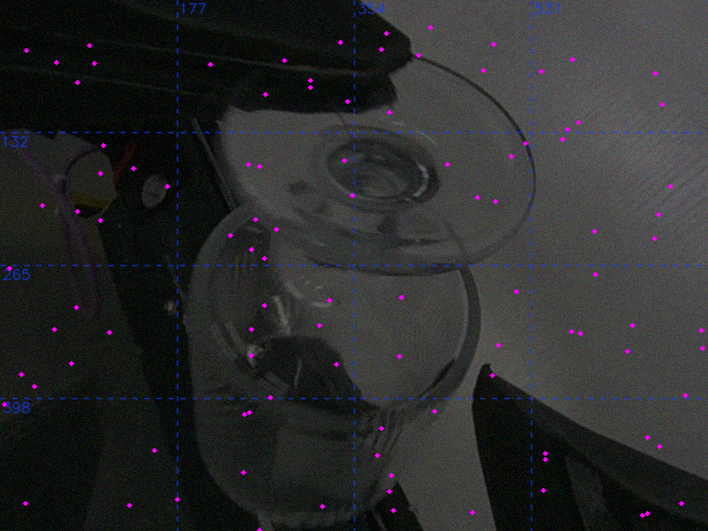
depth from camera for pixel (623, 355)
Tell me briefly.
That's 29.8 centimetres.

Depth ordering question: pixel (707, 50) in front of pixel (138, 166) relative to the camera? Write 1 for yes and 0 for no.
1

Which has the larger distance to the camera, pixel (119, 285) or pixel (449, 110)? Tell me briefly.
Pixel (119, 285) is the more distant one.

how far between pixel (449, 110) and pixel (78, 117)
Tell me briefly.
Close to 7.6 centimetres.

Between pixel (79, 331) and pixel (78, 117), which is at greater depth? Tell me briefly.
That would be pixel (79, 331).

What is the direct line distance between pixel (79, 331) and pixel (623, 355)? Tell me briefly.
Somewhere around 43.3 centimetres.

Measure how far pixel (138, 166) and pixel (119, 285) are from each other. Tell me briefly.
Straight line: 9.9 centimetres.

